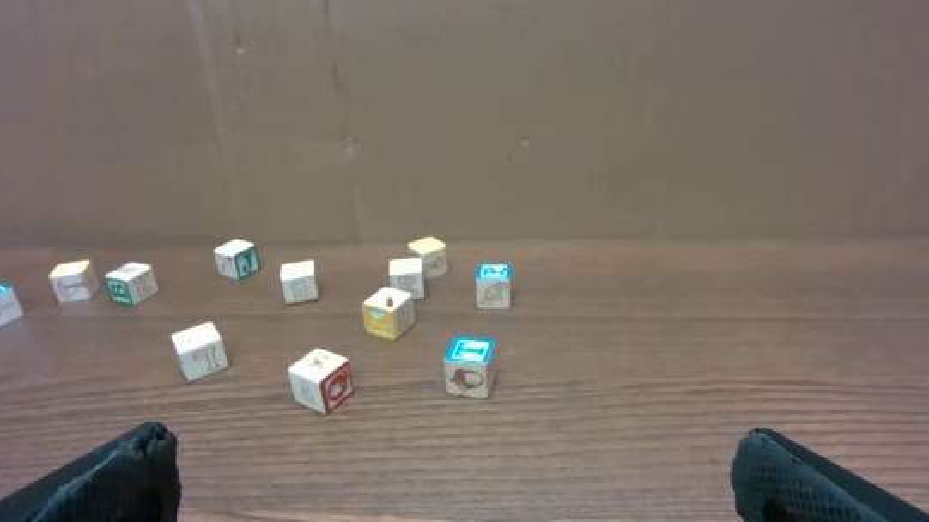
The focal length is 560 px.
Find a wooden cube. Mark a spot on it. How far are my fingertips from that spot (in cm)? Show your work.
Where the fingertips would meet: pixel (467, 456), depth ≈ 9.5 cm
Wooden cube: pixel (320, 375), depth ≈ 37.7 cm
Ahead = object depth - fingertip depth = 37.7 - 9.5 = 28.2 cm
Right of the fingertips ≈ -10.0 cm
Down from the fingertips ≈ 4.9 cm
Total distance = sqrt(ahead^2 + right^2 + down^2) = sqrt(28.2^2 + (-10.0)^2 + 4.9^2) = 30.3 cm
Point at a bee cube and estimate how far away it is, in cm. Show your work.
Location: (467, 368)
Edge pixels: (469, 337), (469, 395)
Size in the image = 395 - 337 = 58 px
Actual size ≈ 4.1 cm
Depth = focal length * actual size / size in the image = 560 * 4.1 / 58 = 39.6 cm
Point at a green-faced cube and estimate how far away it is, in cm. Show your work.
Location: (236, 254)
Edge pixels: (219, 268), (256, 250)
Size in the image = sqrt((256 - 219)^2 + (268 - 250)^2) = 41 px
Actual size ≈ 4.2 cm
Depth = focal length * actual size / size in the image = 560 * 4.2 / 41 = 57.4 cm
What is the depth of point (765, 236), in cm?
61.9
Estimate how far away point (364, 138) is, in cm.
60.5
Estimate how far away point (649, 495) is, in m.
0.309
